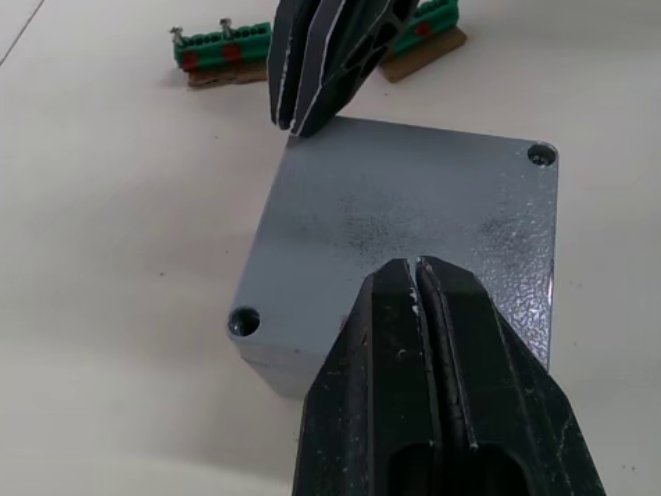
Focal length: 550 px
Who's farther from the camera here, the green terminal block at (214, 53) or the spot at (383, 168)?
Answer:
The green terminal block at (214, 53).
Estimate depth: the spot at (310, 204).
Answer:
0.143 m.
Please determine whether the spot at (307, 430) is closer to the camera than the spot at (381, 245). (yes/no)
Answer:
Yes.
depth from camera for the spot at (332, 121)
Answer:
0.156 m.
What's the distance from my viewpoint to the spot at (232, 110)?
Answer:
0.240 m.
What's the as-the-crow-flies distance from the green terminal block at (214, 53) to the spot at (381, 245)?
Answer:
0.149 m.
Tell me the distance between the camera and the spot at (425, 279).
Answer:
0.081 m.
